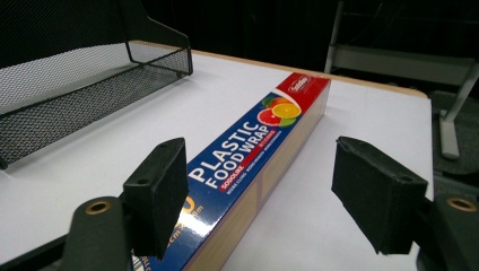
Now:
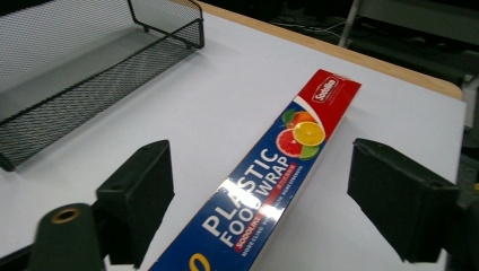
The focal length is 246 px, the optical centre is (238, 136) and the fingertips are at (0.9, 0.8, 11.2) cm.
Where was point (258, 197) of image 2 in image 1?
[241, 153]
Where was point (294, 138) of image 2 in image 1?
[273, 114]
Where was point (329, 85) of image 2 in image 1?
[302, 81]
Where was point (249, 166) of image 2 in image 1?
[232, 133]
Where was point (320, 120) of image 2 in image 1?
[295, 102]
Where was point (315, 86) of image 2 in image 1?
[291, 82]
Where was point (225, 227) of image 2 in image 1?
[210, 175]
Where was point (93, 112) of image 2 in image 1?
[90, 119]
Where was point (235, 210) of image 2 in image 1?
[219, 163]
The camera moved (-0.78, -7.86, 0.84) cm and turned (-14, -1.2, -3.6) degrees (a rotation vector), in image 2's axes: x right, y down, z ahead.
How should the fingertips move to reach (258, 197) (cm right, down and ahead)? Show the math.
Same point in image 1: (241, 153)
Lens distortion: small
With the camera's turn undone = (241, 153) rotated by (14, 1.2, 3.6) degrees = (247, 93)
Disparity in y = 93 - 197 = -104 px
Pixels from centre = 93 - 136 = -43 px
Depth = (focal length * move down - pixels from centre * move ahead) / disparity = (246 * (-7.86) - (-43) * 0.84) / (-104) = (-1933.56 - (-36.12)) / (-104) = -1897.44 / (-104) = 18.2 cm
Right of the camera = (x - centre x) * depth / focal length = (258 - 238) * 18.2 / 246 = 1.5 cm
Down from the camera = (y - centre y) * depth / focal length = (197 - 136) * 18.2 / 246 = 4.5 cm
From the fingertips = (right, down, depth) - fingertips = (1.5, 4.5, 18.2) - (0.9, 0.8, 11.2) = (0.6, 3.7, 7.0) cm
Between the fingers? no
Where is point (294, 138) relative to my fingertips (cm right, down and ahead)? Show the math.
Same point in image 1: (273, 114)
Lens distortion: small
With the camera's turn undone = (273, 114) rotated by (14, 1.2, 3.6) degrees = (284, 53)
Disparity in y = 53 - 138 = -85 px
Pixels from centre = 53 - 136 = -83 px
Depth = (focal length * move down - pixels from centre * move ahead) / disparity = (246 * (-7.86) - (-83) * 0.84) / (-85) = (-1933.56 - (-69.72)) / (-85) = -1863.84 / (-85) = 21.9 cm
Right of the camera = (x - centre x) * depth / focal length = (294 - 238) * 21.9 / 246 = 5.0 cm
Down from the camera = (y - centre y) * depth / focal length = (138 - 136) * 21.9 / 246 = 0.2 cm
From the fingertips = (right, down, depth) - fingertips = (5.0, 0.2, 21.9) - (0.9, 0.8, 11.2) = (4.1, -0.6, 10.7) cm
Between the fingers? no
